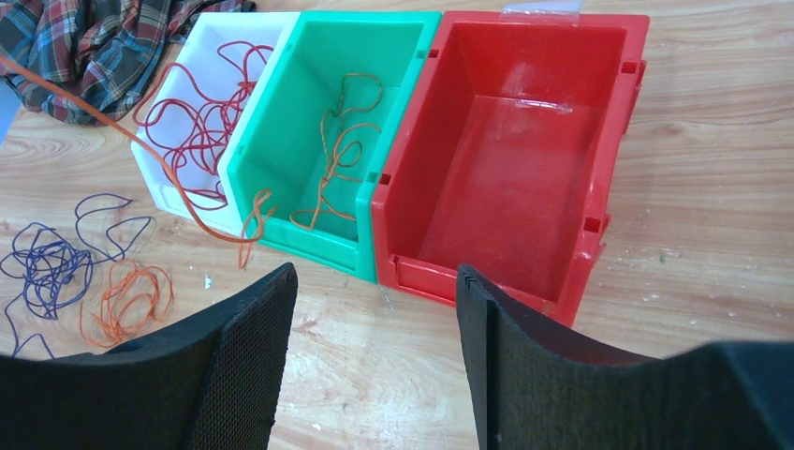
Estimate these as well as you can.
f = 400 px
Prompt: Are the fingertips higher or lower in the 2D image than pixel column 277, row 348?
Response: higher

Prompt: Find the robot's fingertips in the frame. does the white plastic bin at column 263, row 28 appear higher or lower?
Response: higher

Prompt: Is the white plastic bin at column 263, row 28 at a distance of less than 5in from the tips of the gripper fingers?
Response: no

